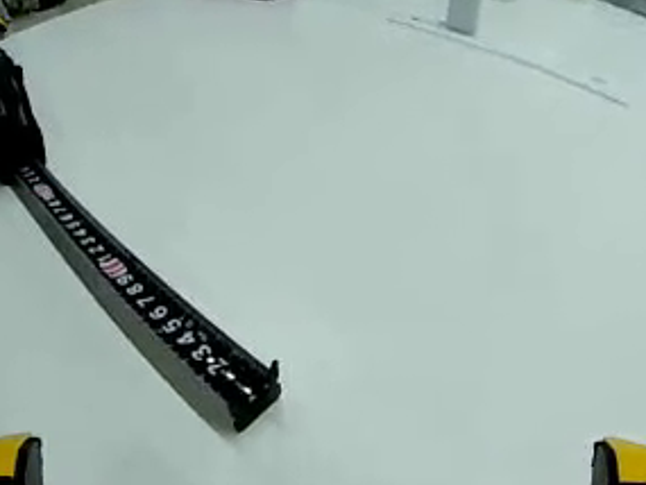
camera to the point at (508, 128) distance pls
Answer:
Roughly 35.0 cm.
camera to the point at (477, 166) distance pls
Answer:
Roughly 30.8 cm.
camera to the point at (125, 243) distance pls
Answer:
Roughly 24.5 cm.
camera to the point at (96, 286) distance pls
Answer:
Roughly 22.1 cm.
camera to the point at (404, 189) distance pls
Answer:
Roughly 28.7 cm.
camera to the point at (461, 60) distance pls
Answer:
Roughly 44.7 cm.
